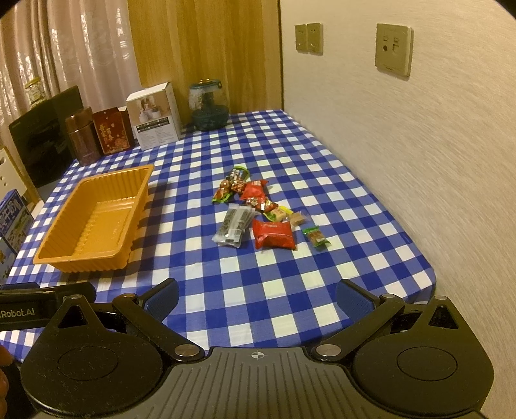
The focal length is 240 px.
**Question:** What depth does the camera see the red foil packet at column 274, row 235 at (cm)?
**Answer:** The estimated depth of the red foil packet at column 274, row 235 from the camera is 36.6 cm.

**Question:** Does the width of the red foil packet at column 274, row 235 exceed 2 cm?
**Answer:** yes

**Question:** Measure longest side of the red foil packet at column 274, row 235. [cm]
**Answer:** The actual length of the red foil packet at column 274, row 235 is close to 6.2 cm.

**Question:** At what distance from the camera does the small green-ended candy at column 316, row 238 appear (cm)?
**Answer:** The small green-ended candy at column 316, row 238 has a depth from the camera of 36.9 cm.

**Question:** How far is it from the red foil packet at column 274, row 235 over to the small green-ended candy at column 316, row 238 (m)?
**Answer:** The small green-ended candy at column 316, row 238 lies at a distance from the red foil packet at column 274, row 235 of about 0.067 m.

